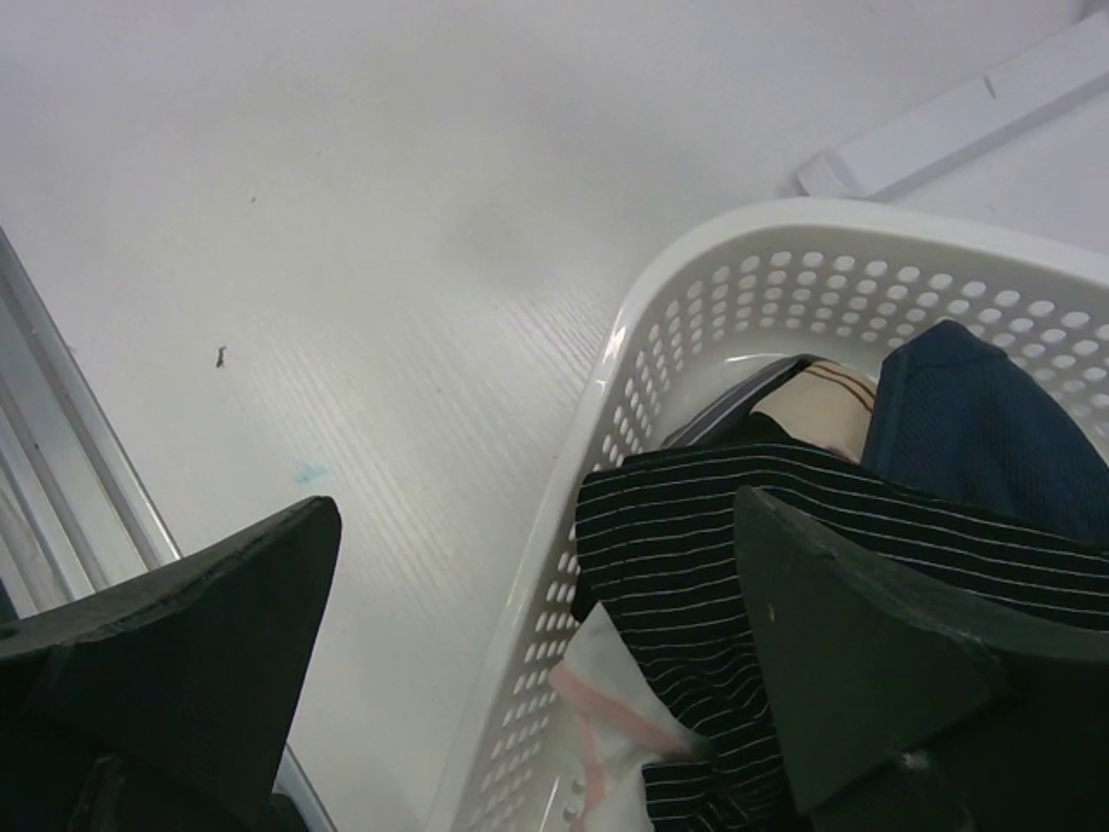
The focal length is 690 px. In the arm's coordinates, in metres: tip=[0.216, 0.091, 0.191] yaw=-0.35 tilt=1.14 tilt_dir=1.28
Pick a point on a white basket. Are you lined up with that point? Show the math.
White basket: at (837, 281)
Where the gripper would land if it went straight down: (571, 539)
Error right in the image ≈ 0.102 m
Error up in the image ≈ 0.102 m
Image right, in the arm's axes = (cos(yaw), sin(yaw)) = (cos(-0.35), sin(-0.35)) = (0.939, -0.343)
Image up, in the arm's axes = (-sin(yaw), cos(yaw)) = (0.343, 0.939)
Move = error right × image right + error up × image up = 0.102 × (0.939, -0.343) + 0.102 × (0.343, 0.939) = (0.131, 0.061) m
Target = tip + move = (0.216, 0.091) + (0.131, 0.061) = (0.347, 0.152) m
Length of the move = √(0.131² + 0.061²) = 0.145 m
Lined up (within 0.02 m)? 0.145 ≥ 0.02, so no
